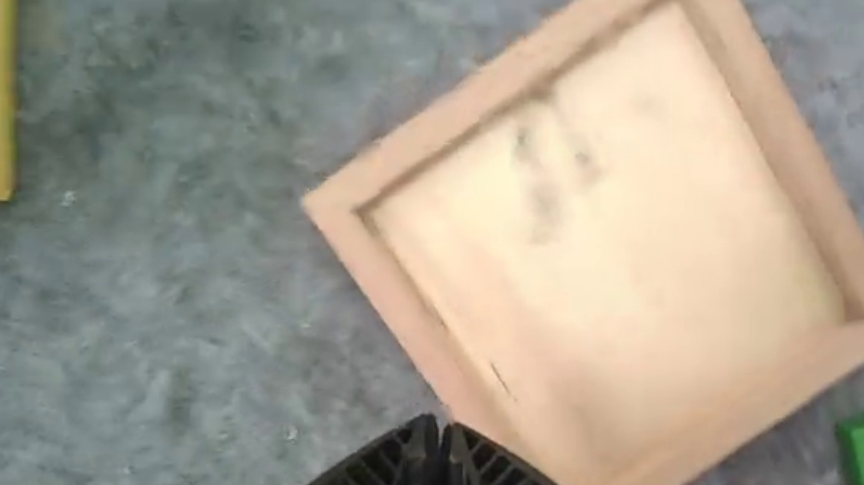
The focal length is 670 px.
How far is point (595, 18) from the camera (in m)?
0.183
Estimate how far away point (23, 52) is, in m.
0.175
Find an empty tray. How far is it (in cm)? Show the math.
Pixel: (506, 97)
Opposite edges: (492, 60), (756, 434)
Size in the image = √((756 - 492)² + (434 - 60)²) = 458 px
True size ≈ 12.9 cm
Depth = focal length · true size / size in the image = 670 · 12.9 / 458 = 18.9 cm
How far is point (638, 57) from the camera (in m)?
0.187
